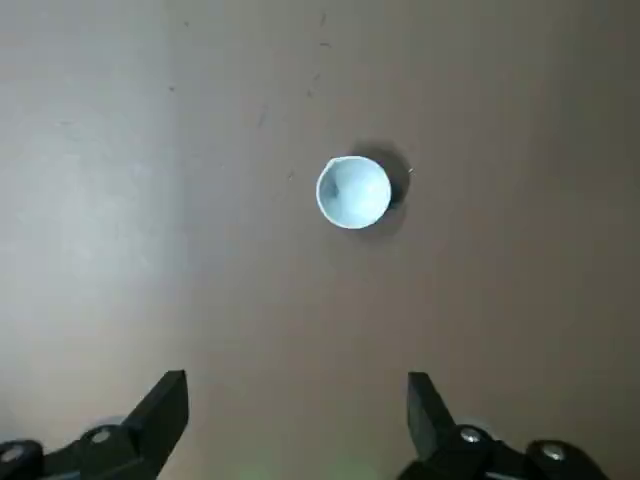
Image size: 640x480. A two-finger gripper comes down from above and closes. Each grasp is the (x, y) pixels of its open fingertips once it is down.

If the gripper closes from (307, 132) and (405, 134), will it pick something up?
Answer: No

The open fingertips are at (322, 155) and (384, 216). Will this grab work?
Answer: Yes

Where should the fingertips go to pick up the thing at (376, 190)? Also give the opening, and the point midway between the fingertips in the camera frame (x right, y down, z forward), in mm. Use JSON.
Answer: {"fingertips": [[307, 187], [400, 189]], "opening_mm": 86, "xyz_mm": [30, -49, 361]}

